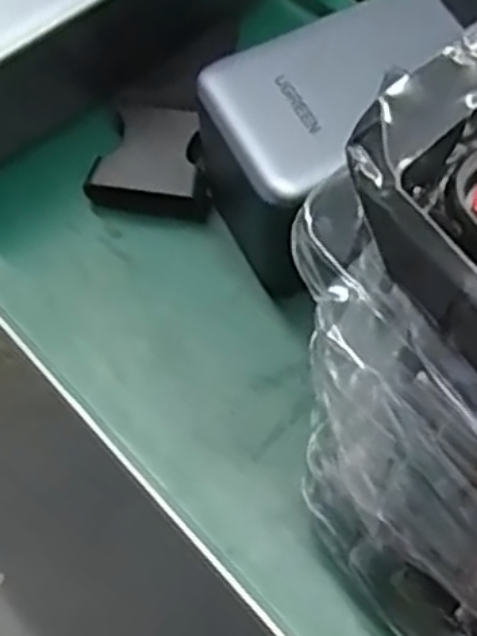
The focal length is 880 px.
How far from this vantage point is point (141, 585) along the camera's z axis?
3.074 ft

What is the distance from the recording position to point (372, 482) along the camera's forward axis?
19.0cm

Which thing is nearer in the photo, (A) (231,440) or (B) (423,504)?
(B) (423,504)

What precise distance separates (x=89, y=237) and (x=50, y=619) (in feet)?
2.419

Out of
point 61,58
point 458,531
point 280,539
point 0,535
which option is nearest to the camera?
point 458,531

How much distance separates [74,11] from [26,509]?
752 mm

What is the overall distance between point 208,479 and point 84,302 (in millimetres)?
70

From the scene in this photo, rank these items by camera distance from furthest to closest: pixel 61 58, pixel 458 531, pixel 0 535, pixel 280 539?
pixel 0 535 > pixel 61 58 > pixel 280 539 > pixel 458 531

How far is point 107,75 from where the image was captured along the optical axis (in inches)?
11.23

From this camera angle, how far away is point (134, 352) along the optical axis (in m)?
0.262

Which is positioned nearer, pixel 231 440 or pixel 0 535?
pixel 231 440

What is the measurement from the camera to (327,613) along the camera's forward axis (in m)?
0.227

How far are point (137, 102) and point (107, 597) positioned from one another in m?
0.747

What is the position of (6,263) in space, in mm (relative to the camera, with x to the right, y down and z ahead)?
(-75, -18, 280)

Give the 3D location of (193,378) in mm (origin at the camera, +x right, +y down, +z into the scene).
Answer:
(-13, 18, 256)

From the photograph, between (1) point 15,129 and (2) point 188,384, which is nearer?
(2) point 188,384

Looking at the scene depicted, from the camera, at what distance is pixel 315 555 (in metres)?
0.233

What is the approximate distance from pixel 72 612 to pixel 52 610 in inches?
0.83

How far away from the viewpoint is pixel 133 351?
263 mm

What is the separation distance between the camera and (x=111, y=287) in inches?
10.78

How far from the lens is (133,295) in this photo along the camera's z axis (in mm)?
271

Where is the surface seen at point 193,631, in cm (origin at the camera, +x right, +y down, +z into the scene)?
(-4.7, 33.1, 93.0)
